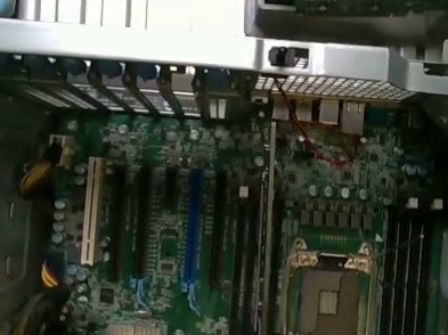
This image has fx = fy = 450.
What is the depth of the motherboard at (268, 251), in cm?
37.3
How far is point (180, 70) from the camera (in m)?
0.263
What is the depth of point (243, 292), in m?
0.369
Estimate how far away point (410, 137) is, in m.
0.374
